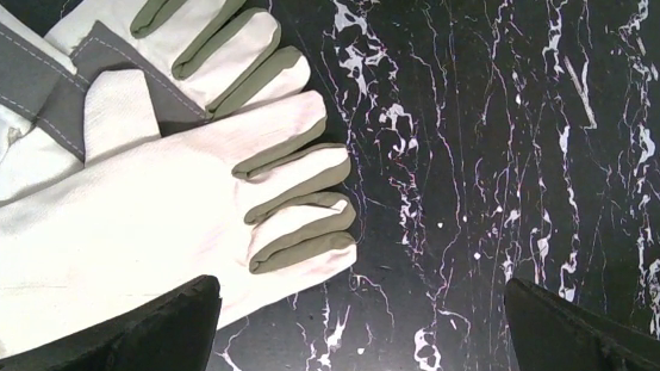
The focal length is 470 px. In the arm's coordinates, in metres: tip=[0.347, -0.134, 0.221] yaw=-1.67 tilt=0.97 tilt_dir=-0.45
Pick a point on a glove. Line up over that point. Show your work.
Glove: at (220, 199)
Spot straight below the gripper: (239, 258)
Offset right in the picture ~ -0.014 m
Offset up in the picture ~ 0.040 m
Picture right, in the arm's axes = (cos(yaw), sin(yaw)) = (cos(-1.67), sin(-1.67)) = (-0.099, -0.995)
Picture up, in the arm's axes = (-sin(yaw), cos(yaw)) = (0.995, -0.099)
Move = offset right * picture right + offset up * picture up = -0.014 * (-0.099, -0.995) + 0.040 * (0.995, -0.099) = (0.041, 0.010) m
New position = tip + move = (0.347, -0.134) + (0.041, 0.010) = (0.388, -0.124) m
Length of the move = sqrt(0.041**2 + 0.010**2) = 0.042 m
Lined up before the move (within 0.02 m)? 0.042 >= 0.02, so no
